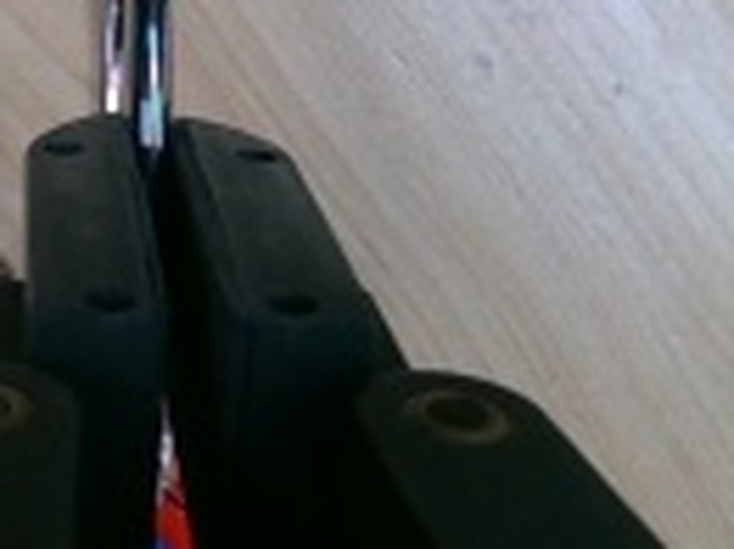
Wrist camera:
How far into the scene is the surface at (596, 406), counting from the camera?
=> 0.224 meters
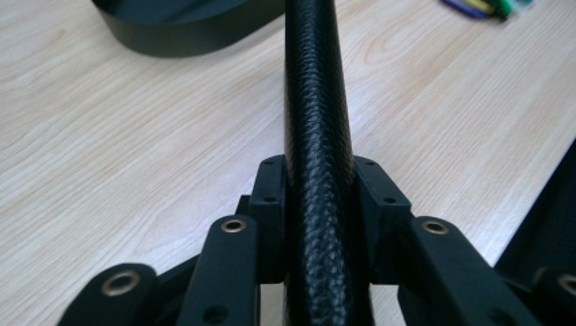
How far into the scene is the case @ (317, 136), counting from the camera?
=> 0.091 meters
